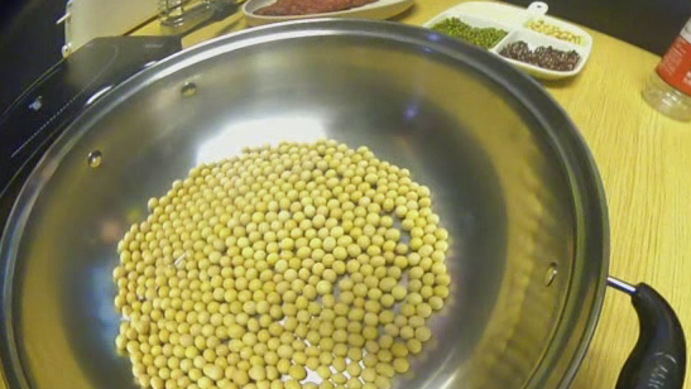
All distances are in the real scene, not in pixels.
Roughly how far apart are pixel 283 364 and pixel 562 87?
0.34 metres

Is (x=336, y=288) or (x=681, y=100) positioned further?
(x=681, y=100)

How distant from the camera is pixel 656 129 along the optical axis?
0.28m

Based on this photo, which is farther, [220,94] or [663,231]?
[220,94]

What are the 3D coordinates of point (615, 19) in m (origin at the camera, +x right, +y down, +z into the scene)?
(0.310, -0.289, 0.412)

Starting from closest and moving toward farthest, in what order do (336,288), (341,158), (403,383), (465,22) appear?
(403,383)
(336,288)
(341,158)
(465,22)

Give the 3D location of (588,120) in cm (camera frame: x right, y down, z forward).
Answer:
(18.9, -7.8, 28.7)

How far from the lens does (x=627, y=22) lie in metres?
0.40

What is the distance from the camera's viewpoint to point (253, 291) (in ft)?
0.63

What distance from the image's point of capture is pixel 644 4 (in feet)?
1.21

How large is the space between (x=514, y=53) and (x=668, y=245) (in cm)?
24.9

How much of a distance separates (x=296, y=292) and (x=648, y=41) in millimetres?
537

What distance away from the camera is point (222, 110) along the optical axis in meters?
0.26

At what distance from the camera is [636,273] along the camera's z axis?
0.585 feet

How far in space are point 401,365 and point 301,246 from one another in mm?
83

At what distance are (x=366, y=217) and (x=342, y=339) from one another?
0.07 meters

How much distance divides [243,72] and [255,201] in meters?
0.10

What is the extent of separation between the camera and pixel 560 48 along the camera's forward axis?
14.23 inches

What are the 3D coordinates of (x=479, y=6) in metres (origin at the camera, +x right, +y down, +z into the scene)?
(0.128, -0.264, 0.432)

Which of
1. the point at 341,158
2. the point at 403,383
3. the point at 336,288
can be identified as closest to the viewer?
the point at 403,383

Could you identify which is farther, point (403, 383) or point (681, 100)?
point (681, 100)

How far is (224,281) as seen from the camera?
0.649 ft

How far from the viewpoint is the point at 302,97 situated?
25.8 cm
